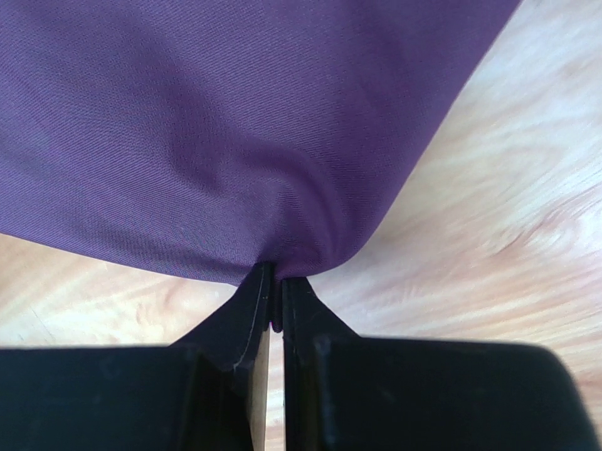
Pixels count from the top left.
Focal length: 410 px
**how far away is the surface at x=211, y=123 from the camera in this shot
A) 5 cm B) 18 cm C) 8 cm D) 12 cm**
D)

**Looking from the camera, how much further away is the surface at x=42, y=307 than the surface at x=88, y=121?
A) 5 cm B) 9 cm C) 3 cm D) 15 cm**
B)

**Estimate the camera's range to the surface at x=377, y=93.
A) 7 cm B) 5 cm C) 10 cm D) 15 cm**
C)

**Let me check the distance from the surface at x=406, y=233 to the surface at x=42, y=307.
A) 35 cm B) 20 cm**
B)

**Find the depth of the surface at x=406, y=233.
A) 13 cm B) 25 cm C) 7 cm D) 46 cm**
A)

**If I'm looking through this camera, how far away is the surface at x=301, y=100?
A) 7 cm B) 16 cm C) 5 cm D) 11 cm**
D)

